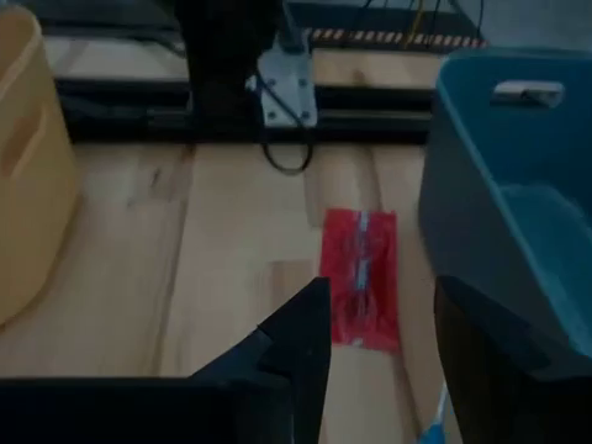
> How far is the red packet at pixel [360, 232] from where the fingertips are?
20.3 cm
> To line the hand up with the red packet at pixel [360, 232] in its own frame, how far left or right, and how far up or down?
right by 0.9 cm, down by 6.0 cm
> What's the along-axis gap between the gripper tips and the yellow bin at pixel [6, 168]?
10.1 cm
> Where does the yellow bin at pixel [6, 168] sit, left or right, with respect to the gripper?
left
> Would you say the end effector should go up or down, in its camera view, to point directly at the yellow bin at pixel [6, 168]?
up
